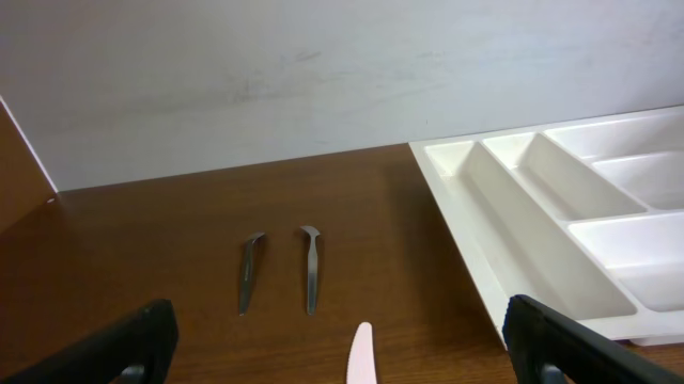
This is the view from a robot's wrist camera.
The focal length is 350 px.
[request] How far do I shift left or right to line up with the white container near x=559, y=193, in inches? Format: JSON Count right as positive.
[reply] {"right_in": 10.1}
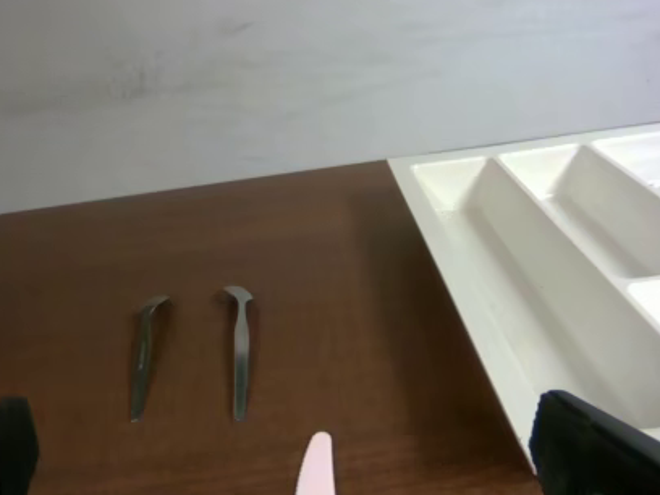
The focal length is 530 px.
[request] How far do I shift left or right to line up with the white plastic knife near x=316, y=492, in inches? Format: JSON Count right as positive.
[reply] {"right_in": 0.6}
